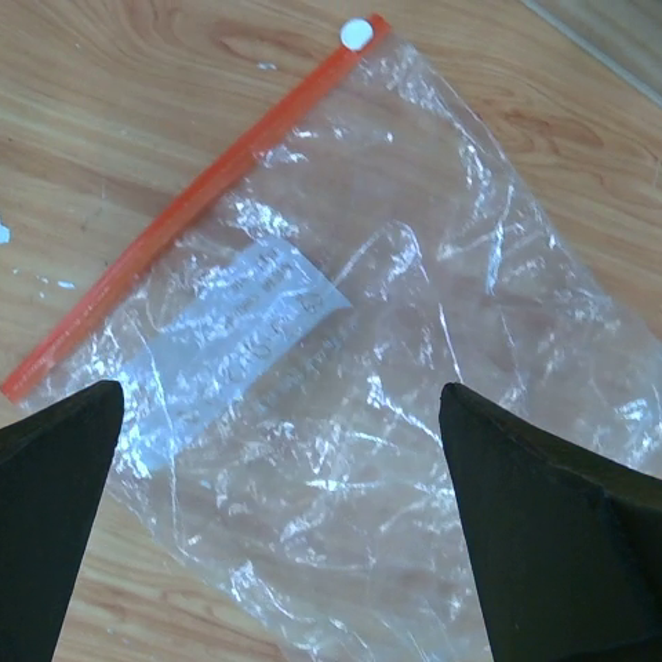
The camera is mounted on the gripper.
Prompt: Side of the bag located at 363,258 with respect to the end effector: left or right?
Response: right

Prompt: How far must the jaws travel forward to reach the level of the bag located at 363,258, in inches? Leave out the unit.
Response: 5.0

